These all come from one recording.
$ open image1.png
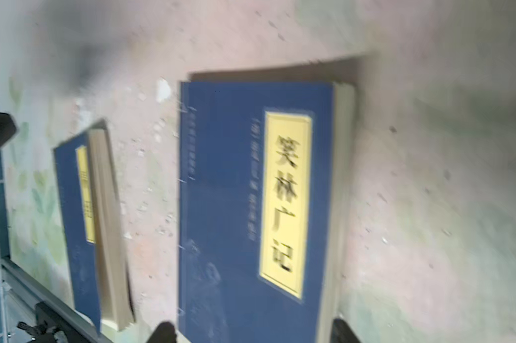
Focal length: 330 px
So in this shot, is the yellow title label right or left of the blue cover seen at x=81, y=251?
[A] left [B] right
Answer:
B
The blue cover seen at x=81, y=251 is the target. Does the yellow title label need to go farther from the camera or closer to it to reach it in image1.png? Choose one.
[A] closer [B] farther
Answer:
B
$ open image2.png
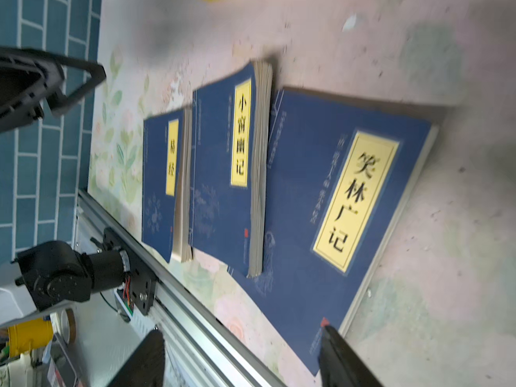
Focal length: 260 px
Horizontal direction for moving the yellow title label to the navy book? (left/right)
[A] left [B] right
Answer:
A
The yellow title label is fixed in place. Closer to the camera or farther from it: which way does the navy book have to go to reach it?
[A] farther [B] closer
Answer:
B
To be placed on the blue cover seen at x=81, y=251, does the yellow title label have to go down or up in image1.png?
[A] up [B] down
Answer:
B
